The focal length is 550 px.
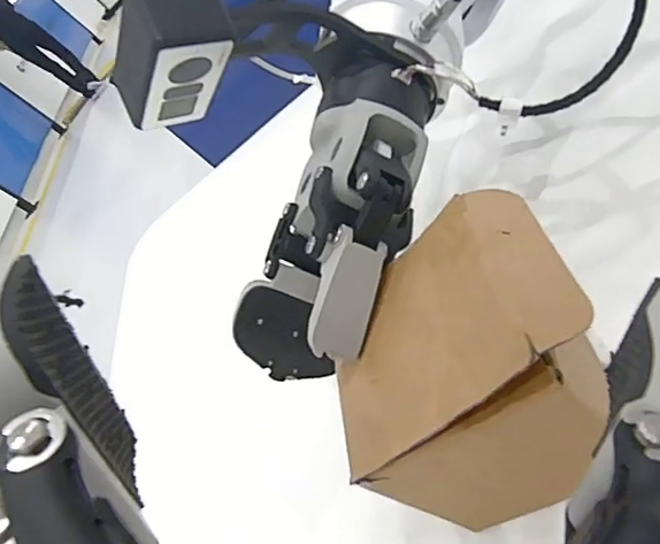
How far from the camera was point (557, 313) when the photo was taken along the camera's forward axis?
0.535 ft

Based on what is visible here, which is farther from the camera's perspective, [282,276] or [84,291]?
[84,291]

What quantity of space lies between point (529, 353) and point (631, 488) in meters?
0.076

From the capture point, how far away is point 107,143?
4091mm

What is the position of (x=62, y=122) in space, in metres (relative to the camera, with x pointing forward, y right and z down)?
(5.314, -2.524, -1.412)

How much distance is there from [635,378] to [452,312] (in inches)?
3.40

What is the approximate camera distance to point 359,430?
0.198 meters

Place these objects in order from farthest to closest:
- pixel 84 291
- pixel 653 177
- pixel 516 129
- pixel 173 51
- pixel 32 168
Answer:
pixel 32 168 → pixel 84 291 → pixel 516 129 → pixel 653 177 → pixel 173 51

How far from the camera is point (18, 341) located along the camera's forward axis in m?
0.088

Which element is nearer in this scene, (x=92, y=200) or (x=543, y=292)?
(x=543, y=292)

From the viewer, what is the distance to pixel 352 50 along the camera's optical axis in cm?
26.8

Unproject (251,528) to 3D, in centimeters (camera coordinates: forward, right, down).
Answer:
(31.5, -4.5, 14.5)

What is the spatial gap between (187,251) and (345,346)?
0.383 metres

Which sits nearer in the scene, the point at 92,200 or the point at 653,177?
the point at 653,177

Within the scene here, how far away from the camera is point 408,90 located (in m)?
0.267

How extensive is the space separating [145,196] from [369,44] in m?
2.859

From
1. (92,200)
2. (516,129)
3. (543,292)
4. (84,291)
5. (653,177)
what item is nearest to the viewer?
(543,292)

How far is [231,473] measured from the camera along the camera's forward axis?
13.76 inches

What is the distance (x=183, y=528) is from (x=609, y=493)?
332mm

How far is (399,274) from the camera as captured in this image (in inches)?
8.52

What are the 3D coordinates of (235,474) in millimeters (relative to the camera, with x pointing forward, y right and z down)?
(348, -59, 126)

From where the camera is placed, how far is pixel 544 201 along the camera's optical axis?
11.89 inches

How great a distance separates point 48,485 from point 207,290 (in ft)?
1.394
